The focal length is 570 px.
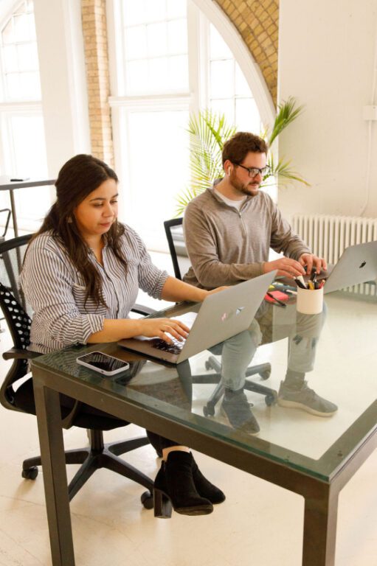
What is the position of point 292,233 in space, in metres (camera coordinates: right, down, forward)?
(0.54, -0.26, 2.96)

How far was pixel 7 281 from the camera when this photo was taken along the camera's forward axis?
208 centimetres

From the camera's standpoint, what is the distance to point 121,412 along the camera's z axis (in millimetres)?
1440

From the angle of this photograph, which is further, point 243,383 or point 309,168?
point 309,168

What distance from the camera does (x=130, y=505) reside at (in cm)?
219

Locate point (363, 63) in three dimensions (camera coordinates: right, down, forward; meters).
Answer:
(1.24, -1.57, 4.08)

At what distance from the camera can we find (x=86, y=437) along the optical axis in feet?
8.80

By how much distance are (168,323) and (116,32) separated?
18.2ft

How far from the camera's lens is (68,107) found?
6.66m

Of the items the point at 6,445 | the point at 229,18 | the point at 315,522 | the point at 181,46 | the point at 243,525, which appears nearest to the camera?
the point at 315,522

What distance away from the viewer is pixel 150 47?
6258mm

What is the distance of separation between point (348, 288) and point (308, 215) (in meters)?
2.28

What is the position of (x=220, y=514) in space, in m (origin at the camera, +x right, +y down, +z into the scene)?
(0.12, 0.86, 2.13)

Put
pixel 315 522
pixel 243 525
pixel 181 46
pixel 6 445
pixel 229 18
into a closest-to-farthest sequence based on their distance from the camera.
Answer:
pixel 315 522, pixel 243 525, pixel 6 445, pixel 229 18, pixel 181 46

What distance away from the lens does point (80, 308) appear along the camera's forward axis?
1.95 m

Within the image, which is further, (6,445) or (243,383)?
(6,445)

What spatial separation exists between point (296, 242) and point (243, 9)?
292cm

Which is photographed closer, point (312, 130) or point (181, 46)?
point (312, 130)

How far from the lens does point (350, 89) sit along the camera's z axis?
13.7 ft

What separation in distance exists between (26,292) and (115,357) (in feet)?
1.49

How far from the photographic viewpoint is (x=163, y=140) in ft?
21.1

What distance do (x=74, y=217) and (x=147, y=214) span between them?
4.89 m

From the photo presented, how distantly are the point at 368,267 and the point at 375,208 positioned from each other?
210 cm
